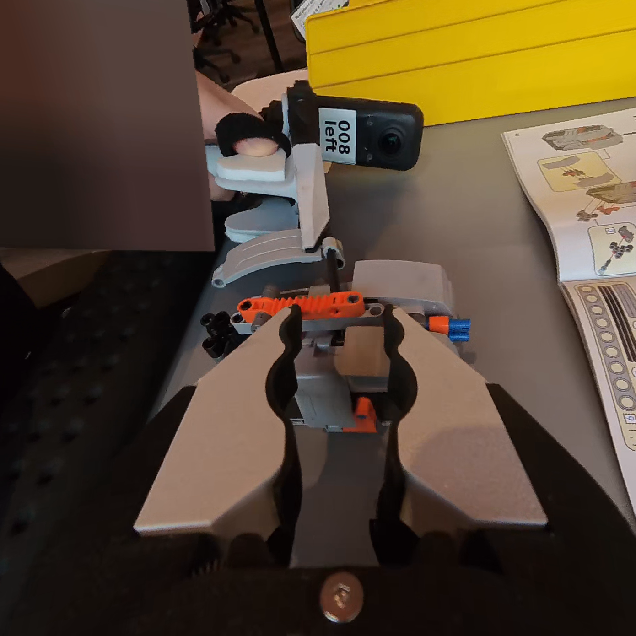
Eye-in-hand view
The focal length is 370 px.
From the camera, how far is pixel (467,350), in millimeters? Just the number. 192
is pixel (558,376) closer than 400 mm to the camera Yes
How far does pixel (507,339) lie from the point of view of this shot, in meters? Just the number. 0.189
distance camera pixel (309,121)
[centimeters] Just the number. 21.4
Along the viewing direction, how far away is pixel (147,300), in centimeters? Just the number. 26.5
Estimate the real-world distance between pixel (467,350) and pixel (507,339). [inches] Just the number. 0.8
